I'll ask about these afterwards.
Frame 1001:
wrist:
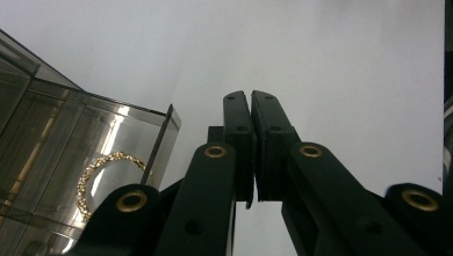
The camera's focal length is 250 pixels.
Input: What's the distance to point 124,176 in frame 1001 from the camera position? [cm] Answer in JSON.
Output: {"value_cm": 18.9}
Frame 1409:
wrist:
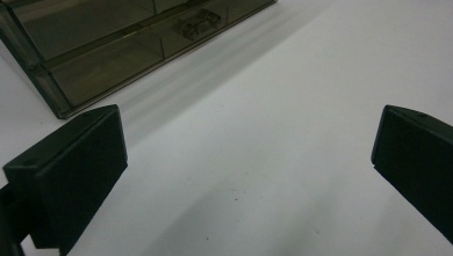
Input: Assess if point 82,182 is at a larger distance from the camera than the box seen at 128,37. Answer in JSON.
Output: {"value": false}
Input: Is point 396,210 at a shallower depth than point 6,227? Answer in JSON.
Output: {"value": false}
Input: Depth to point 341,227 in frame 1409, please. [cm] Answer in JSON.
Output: {"value_cm": 11.7}
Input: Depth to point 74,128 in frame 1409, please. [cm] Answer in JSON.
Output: {"value_cm": 7.1}
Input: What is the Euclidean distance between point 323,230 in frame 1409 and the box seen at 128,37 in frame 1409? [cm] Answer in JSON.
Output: {"value_cm": 15.5}
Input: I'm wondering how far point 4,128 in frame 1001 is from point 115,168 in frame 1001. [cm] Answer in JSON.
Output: {"value_cm": 7.6}
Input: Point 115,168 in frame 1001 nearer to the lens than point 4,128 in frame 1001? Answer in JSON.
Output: {"value": false}
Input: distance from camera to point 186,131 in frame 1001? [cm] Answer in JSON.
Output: {"value_cm": 19.6}
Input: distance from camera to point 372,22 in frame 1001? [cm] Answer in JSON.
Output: {"value_cm": 21.1}
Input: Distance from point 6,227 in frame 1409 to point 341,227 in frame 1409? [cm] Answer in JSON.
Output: {"value_cm": 12.0}
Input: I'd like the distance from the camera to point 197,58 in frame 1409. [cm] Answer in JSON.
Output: {"value_cm": 20.1}
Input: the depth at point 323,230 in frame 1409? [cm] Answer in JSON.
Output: {"value_cm": 11.6}
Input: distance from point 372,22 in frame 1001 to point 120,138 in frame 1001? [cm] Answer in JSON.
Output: {"value_cm": 23.1}
